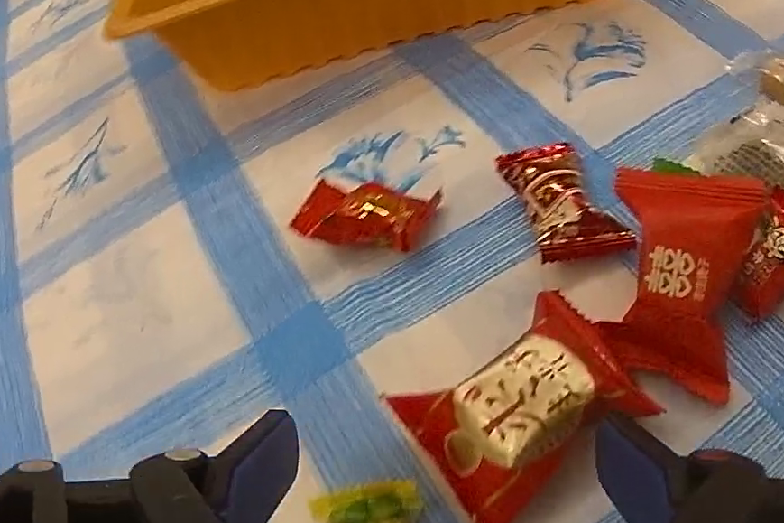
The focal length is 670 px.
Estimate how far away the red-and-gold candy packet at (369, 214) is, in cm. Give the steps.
Physical size ≈ 4.5 cm
Opposite edges: (300, 207), (428, 221)
Size in pixels = √((428 - 300)² + (221 - 207)²) = 129 px
Depth = focal length × physical size / size in pixels = 670 × 4.5 / 129 = 23.4 cm
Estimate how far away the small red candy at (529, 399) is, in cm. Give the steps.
Physical size ≈ 5.7 cm
Opposite edges: (439, 471), (603, 342)
Size in pixels = √((603 - 439)² + (471 - 342)²) = 209 px
Depth = focal length × physical size / size in pixels = 670 × 5.7 / 209 = 18.3 cm
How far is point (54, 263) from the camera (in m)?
0.27
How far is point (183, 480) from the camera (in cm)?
9.0
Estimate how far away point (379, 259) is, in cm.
24.1
